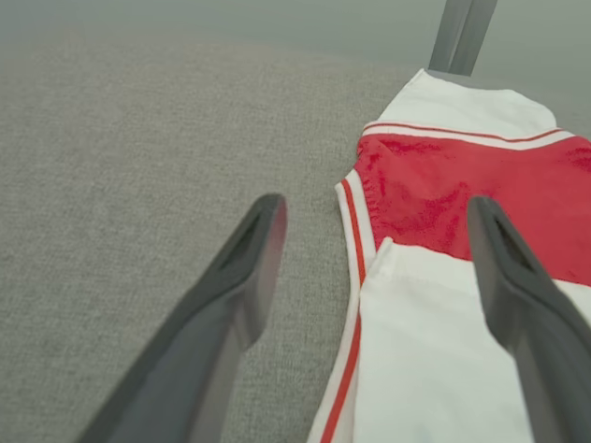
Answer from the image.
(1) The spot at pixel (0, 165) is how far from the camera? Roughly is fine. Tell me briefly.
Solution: Roughly 27 cm.
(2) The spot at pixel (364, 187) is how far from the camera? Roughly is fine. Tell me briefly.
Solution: 25 cm from the camera.
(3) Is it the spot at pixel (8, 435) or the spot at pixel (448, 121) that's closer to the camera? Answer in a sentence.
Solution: The closer one is the spot at pixel (8, 435).
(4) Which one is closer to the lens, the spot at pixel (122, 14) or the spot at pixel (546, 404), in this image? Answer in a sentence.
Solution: The nearer one is the spot at pixel (546, 404).
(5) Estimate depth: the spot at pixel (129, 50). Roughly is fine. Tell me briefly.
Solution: Somewhere near 38 cm.
